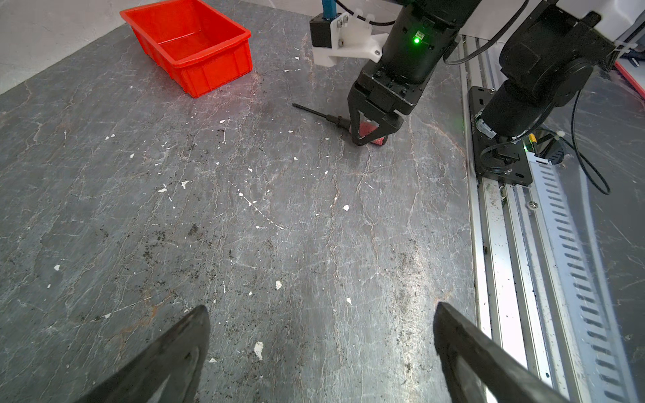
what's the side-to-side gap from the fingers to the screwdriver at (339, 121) 0.031 metres right to line up with the screwdriver at (339, 121).
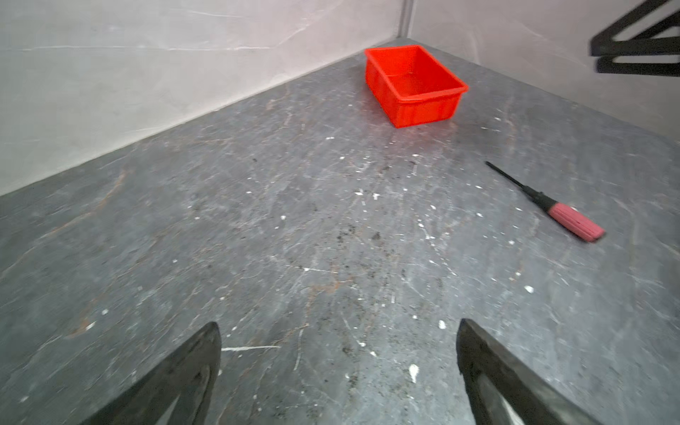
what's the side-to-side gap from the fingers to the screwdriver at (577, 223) 0.309 metres right to line up with the screwdriver at (577, 223).
